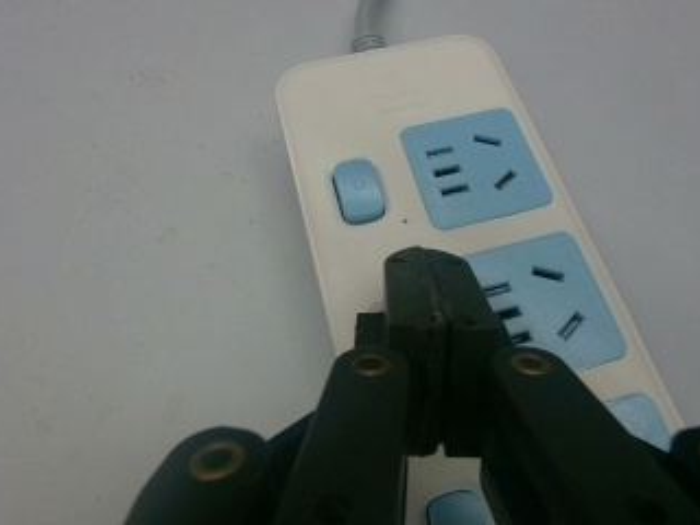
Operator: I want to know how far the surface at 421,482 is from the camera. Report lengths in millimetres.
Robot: 97
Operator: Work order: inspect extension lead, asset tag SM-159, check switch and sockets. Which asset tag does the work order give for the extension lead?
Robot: SM-159
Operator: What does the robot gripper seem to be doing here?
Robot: Reaching toward a power strip
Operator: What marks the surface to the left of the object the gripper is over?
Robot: Faint smudges and small specks
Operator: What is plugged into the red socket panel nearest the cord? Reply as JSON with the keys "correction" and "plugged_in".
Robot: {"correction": "The socket panel nearest the cord is light blue, not red.", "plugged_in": "nothing"}
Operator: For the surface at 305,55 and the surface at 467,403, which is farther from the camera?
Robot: surface at 305,55
